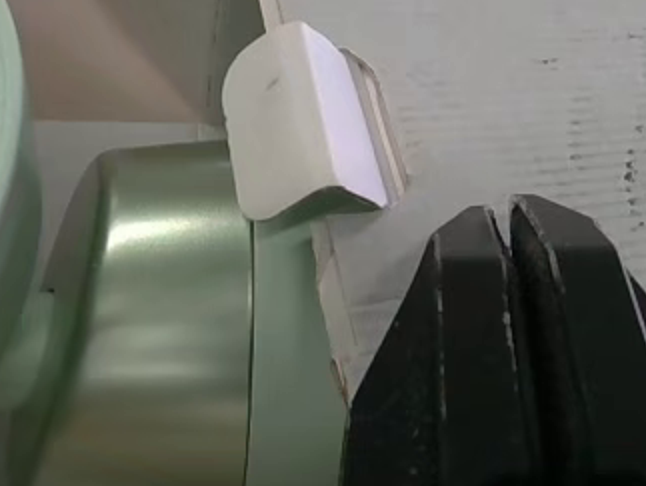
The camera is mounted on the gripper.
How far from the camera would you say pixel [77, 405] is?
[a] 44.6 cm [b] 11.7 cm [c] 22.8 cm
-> [b]
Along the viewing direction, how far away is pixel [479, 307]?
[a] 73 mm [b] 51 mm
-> [a]
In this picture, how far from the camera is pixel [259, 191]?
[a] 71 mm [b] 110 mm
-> [b]
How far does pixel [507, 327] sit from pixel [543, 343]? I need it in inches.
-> 0.2 in
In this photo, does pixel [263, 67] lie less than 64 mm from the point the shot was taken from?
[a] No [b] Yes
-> [a]
